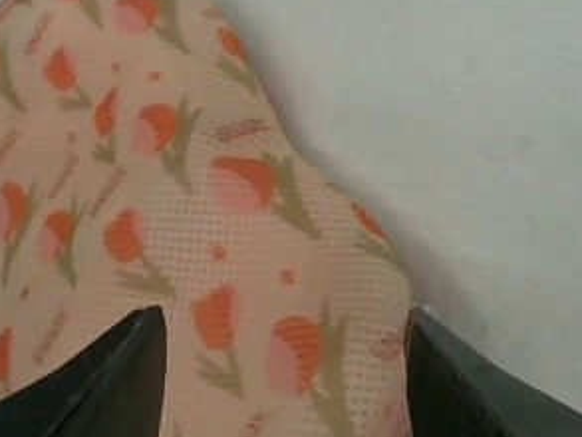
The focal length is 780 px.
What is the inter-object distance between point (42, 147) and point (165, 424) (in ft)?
0.527

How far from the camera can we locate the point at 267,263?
0.261 meters

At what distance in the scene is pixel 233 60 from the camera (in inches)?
12.69

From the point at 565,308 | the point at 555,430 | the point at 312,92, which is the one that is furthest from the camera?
the point at 312,92

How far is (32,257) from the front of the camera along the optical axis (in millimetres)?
326

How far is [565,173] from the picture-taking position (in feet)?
0.847

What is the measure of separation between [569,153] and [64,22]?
236 millimetres

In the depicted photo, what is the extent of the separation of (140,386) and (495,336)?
161 millimetres

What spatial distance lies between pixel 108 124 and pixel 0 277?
0.266 ft

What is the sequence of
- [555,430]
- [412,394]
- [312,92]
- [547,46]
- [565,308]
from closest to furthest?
[555,430] < [412,394] < [565,308] < [547,46] < [312,92]

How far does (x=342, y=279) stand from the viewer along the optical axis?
24.2 cm

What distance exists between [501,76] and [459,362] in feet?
0.622

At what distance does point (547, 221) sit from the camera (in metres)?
0.256

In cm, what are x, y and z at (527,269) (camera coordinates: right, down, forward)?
(7.7, 1.6, 25.6)

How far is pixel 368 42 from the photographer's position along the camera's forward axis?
321 mm

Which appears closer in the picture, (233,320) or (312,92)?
(233,320)

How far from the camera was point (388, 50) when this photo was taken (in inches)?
12.37

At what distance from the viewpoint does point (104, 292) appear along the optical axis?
0.933ft

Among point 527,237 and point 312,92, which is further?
point 312,92

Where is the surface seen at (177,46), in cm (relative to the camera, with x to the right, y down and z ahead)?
(-4.7, -7.2, 32.7)

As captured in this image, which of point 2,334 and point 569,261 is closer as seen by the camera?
point 569,261

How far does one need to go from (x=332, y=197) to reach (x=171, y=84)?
0.301ft

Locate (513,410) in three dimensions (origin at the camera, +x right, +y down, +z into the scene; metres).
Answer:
(0.027, 0.023, 0.096)
